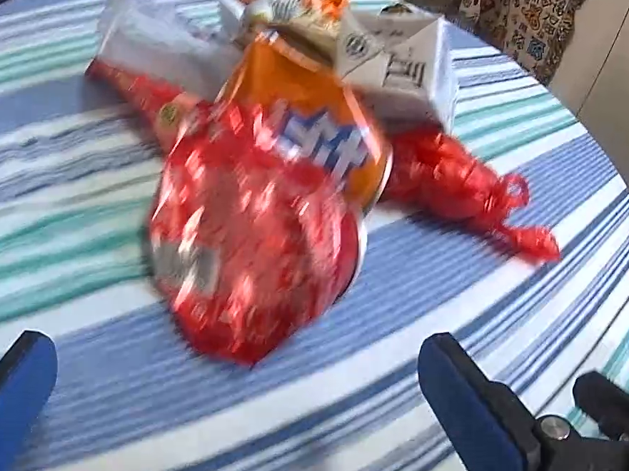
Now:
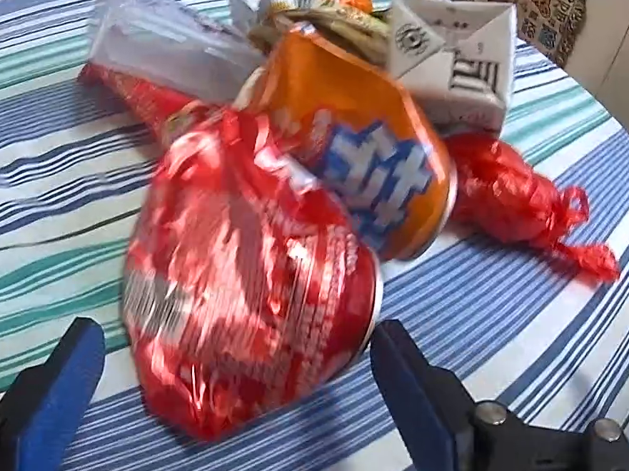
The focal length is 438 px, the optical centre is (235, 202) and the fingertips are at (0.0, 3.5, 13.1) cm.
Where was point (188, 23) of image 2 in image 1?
[181, 29]
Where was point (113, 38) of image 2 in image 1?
[117, 41]
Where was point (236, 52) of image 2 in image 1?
[221, 54]
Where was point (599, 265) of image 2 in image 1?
[537, 245]
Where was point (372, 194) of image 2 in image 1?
[319, 167]
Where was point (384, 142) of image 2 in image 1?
[328, 126]
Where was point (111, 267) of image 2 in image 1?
[113, 224]
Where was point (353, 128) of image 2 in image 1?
[304, 115]
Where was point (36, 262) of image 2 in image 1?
[49, 220]
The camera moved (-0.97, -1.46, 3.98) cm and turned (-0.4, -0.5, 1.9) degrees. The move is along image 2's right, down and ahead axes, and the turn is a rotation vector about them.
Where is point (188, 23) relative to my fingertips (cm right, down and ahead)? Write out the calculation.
Match in image 1: (181, 29)
Lens distortion: small
With the camera's turn undone = (181, 29) rotated by (0.4, 0.5, -1.9) degrees = (179, 27)
Disparity in x = 179 - 188 = -9 px, too small to triangulate
Estimated depth ≈ 20.2 cm
Right of the camera ≈ -2.3 cm
Down from the camera ≈ -8.9 cm
From the fingertips = (right, down, depth) - fingertips = (-2.3, -8.9, 20.2) - (0.0, 3.5, 13.1) = (-2.3, -12.4, 7.1) cm
Is that point where the fingertips would close? no
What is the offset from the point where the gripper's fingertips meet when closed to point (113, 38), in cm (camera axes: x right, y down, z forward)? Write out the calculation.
Match in image 1: (117, 41)
Lens distortion: too large to triangulate
Estimated depth ≈ 18.5 cm
Right of the camera ≈ -5.6 cm
Down from the camera ≈ -7.5 cm
From the fingertips = (right, down, depth) - fingertips = (-5.6, -7.5, 18.5) - (0.0, 3.5, 13.1) = (-5.6, -11.0, 5.4) cm
Is that point where the fingertips would close? no
